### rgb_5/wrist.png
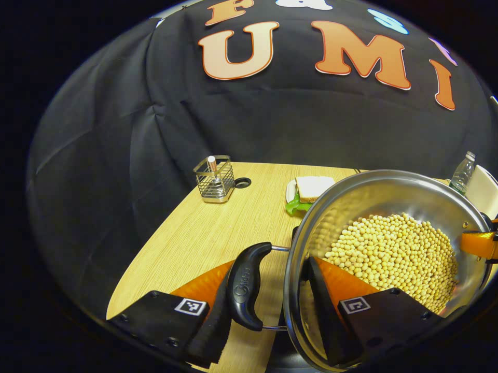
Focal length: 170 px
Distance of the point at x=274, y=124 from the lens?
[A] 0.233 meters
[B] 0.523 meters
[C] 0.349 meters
[B] 0.523 meters
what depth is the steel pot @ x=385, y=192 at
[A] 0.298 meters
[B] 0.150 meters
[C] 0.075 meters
[B] 0.150 meters
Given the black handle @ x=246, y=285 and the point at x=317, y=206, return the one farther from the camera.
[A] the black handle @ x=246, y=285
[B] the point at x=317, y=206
[B] the point at x=317, y=206
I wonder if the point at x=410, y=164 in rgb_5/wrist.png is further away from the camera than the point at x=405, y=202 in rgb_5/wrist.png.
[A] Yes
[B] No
[A] Yes
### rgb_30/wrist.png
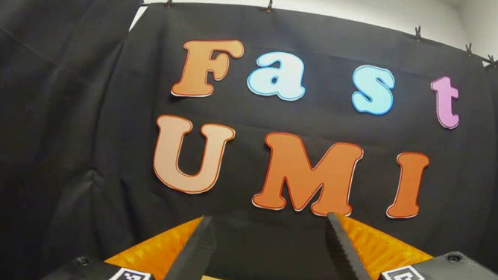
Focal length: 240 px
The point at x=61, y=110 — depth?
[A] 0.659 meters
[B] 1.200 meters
[A] 0.659 meters
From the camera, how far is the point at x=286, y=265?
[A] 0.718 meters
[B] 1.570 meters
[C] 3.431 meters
[A] 0.718 meters
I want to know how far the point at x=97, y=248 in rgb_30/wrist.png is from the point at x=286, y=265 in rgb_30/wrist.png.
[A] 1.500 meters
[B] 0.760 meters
[B] 0.760 meters
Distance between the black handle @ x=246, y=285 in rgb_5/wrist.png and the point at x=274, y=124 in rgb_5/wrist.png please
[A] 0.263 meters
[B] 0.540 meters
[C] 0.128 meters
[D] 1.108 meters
[B] 0.540 meters
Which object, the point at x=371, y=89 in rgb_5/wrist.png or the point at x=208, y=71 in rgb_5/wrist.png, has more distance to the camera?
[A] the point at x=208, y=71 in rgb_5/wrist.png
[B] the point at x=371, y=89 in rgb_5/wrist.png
[A] the point at x=208, y=71 in rgb_5/wrist.png
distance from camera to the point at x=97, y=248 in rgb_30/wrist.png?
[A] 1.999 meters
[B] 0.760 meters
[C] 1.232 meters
[B] 0.760 meters
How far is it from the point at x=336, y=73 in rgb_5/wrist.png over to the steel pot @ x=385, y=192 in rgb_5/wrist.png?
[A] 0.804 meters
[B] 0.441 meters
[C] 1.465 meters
[B] 0.441 meters
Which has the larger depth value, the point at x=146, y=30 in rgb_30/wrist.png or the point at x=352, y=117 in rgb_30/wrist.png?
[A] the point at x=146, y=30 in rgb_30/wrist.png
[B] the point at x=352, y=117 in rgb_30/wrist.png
[A] the point at x=146, y=30 in rgb_30/wrist.png
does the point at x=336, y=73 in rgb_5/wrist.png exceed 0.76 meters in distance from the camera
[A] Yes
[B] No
[B] No
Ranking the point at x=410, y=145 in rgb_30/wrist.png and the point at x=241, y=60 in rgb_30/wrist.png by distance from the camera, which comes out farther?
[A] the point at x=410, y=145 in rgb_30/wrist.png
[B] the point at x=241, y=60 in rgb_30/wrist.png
[B] the point at x=241, y=60 in rgb_30/wrist.png
